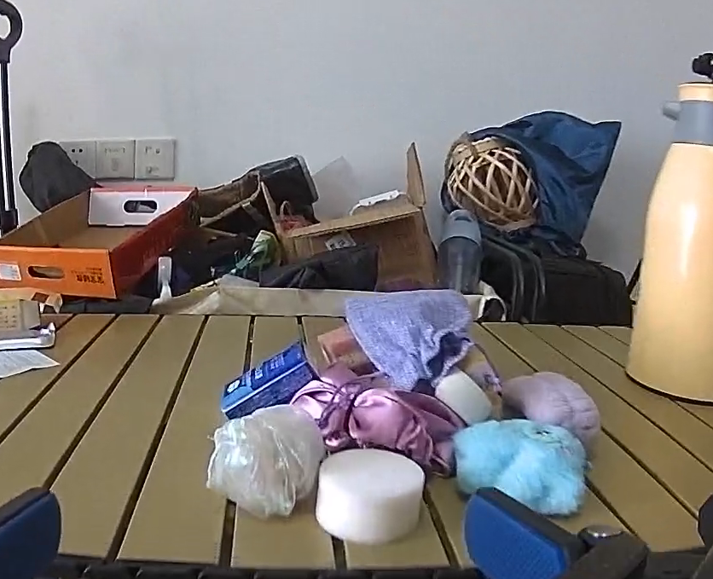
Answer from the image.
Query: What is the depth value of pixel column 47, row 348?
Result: About 63.1 centimetres.
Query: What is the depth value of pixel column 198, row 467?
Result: About 39.7 centimetres.
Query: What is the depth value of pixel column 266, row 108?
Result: About 129.3 centimetres.
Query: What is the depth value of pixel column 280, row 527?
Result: About 33.2 centimetres.
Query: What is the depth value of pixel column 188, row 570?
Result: About 28.6 centimetres.
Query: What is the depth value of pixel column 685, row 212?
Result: About 55.8 centimetres.
